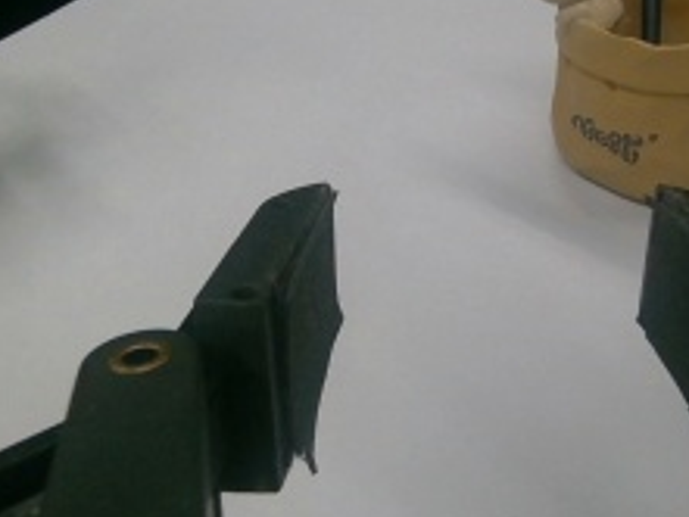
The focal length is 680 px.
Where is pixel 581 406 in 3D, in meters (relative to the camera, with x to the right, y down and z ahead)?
(0.078, 0.049, 0.217)

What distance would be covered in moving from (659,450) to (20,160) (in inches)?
15.23

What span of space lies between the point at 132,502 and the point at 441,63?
35.0 centimetres

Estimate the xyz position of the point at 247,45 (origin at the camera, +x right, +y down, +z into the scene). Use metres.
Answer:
(-0.063, -0.142, 0.451)

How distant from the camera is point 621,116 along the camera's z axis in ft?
0.77

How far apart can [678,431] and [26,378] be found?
256 mm

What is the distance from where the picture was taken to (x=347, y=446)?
23.7 cm

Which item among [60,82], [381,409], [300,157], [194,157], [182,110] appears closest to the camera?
[381,409]

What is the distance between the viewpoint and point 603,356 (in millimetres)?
226

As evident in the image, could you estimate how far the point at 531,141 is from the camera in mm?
308

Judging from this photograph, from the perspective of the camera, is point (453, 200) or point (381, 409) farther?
point (453, 200)

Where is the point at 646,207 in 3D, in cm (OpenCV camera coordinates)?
(12.2, -2.1, 26.0)

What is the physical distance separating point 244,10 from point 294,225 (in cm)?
43.6

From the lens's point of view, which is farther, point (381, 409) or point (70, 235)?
point (70, 235)

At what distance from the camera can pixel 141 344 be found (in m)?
0.07

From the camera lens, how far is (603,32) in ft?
0.71

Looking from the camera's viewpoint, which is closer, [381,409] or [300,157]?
[381,409]

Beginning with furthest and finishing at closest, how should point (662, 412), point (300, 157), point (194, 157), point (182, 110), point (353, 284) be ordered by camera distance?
point (182, 110)
point (194, 157)
point (300, 157)
point (353, 284)
point (662, 412)

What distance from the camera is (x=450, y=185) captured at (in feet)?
1.00

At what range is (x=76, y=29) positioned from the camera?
54.0 centimetres

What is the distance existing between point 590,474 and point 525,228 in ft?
0.35

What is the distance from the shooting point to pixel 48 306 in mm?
332

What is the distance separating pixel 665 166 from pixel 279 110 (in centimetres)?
22.3
